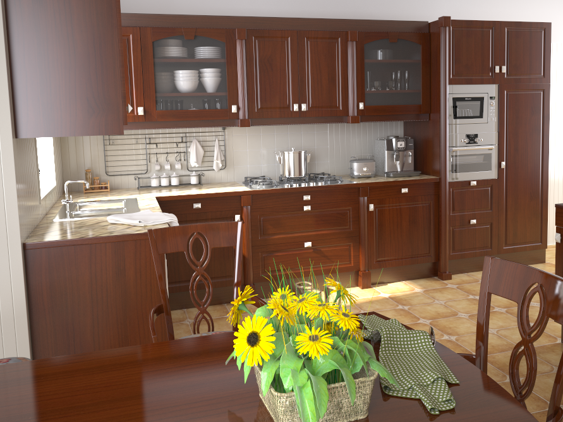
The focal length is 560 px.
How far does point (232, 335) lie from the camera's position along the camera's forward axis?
146 centimetres

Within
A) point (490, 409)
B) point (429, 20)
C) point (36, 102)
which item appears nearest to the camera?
point (490, 409)

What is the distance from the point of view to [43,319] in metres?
2.50

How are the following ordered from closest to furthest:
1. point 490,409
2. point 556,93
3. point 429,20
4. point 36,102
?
point 490,409 → point 36,102 → point 429,20 → point 556,93

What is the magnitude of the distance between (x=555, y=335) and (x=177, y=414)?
284 centimetres

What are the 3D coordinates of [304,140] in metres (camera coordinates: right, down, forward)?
(0.19, -0.59, 4.61)

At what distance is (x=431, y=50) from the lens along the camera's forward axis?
4287 mm

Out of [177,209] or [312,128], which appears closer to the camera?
[177,209]

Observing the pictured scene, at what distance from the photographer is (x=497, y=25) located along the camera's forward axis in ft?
14.1

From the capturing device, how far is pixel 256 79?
3967mm

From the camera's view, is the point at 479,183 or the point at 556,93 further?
the point at 556,93

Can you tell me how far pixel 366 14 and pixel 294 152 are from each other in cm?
142

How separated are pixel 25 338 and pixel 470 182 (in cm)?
337

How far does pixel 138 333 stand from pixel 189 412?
1604 millimetres

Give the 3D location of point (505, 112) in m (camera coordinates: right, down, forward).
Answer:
(1.81, -0.80, 4.44)

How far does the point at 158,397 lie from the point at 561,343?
2729 millimetres

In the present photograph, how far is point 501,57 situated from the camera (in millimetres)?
4348

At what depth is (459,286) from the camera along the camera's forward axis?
424cm

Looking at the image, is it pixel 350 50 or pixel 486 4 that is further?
pixel 486 4

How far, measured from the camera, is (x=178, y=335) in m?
3.50

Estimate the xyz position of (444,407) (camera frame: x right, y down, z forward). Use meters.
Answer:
(0.31, 0.37, 1.07)

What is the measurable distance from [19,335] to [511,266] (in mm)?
1993

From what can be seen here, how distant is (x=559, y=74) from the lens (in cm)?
521
